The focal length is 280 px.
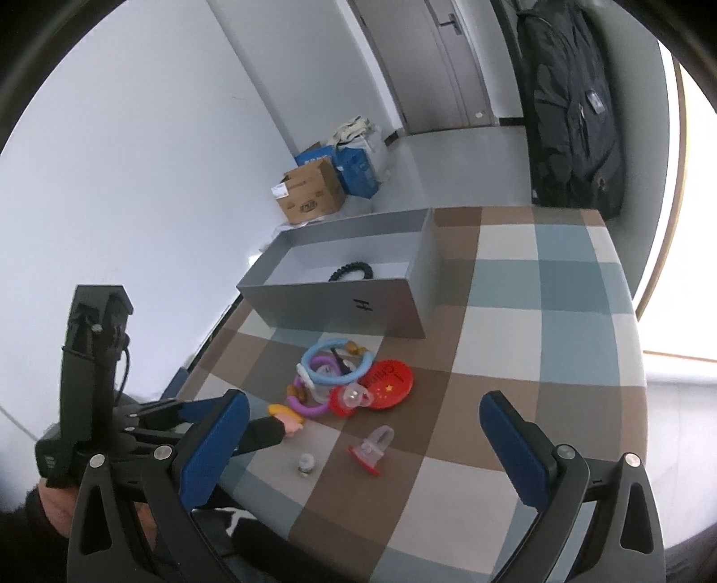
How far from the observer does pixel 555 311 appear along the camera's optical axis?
0.18 m

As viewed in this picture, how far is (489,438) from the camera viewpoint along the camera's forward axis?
0.303 feet

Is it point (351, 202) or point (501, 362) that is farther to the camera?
point (351, 202)

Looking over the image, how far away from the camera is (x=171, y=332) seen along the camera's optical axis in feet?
2.84

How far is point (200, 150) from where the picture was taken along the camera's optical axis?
2.707 feet

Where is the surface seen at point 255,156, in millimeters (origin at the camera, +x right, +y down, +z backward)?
(-506, -713, -1051)

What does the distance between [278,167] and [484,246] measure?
1.25 m

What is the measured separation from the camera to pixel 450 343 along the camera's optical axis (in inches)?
7.92

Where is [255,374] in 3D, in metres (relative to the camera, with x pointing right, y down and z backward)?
(-0.109, 0.062, -0.253)

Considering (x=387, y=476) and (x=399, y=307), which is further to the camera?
(x=399, y=307)

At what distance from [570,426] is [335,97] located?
202.8 centimetres

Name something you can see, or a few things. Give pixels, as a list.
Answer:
- black coiled band (351, 268)

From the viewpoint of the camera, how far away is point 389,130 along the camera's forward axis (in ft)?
6.78

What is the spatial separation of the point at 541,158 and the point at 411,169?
4.365 ft

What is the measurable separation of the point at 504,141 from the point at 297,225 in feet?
4.97

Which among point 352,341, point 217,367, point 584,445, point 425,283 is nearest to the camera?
point 584,445

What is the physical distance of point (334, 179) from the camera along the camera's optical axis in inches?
44.96

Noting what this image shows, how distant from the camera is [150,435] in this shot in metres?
0.11
